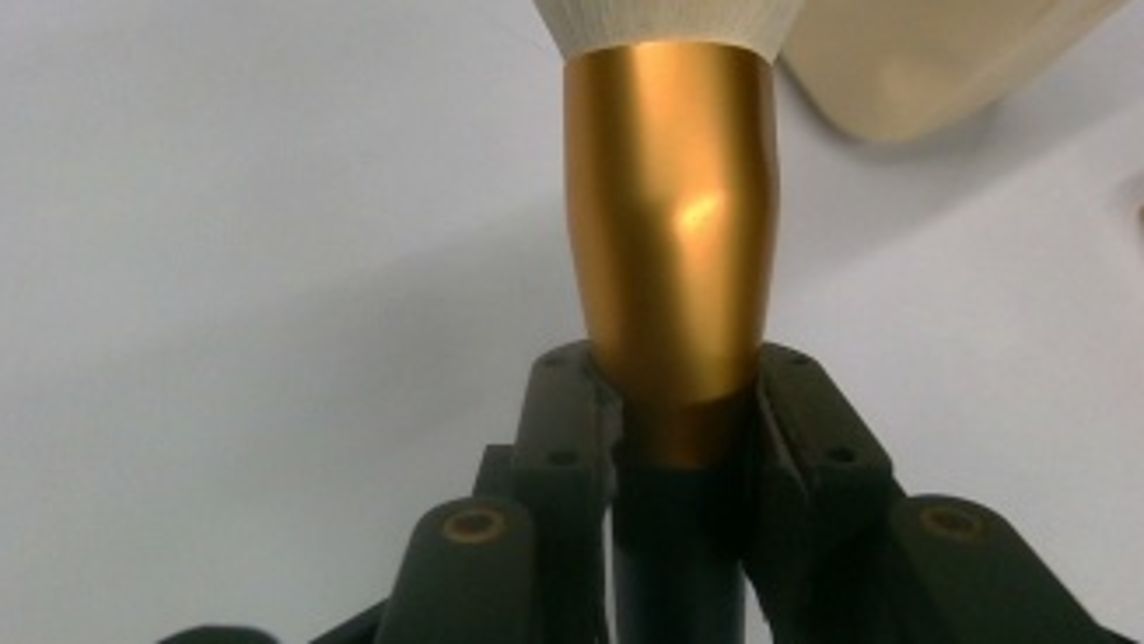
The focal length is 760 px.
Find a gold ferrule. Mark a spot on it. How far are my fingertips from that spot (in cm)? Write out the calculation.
Where the fingertips would meet: at (664, 408), depth ≈ 11.4 cm
Gold ferrule: at (673, 159), depth ≈ 7.4 cm
Forward = object depth - fingertip depth = 7.4 - 11.4 = -4.0 cm
Right of the fingertips ≈ -0.2 cm
Down from the fingertips ≈ -2.7 cm
Total distance = √(forward² + right² + down²) = √((-4.0)² + (-0.2)² + (-2.7)²) = 4.8 cm
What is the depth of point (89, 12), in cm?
16.8
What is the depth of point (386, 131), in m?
0.177
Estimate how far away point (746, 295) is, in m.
0.079
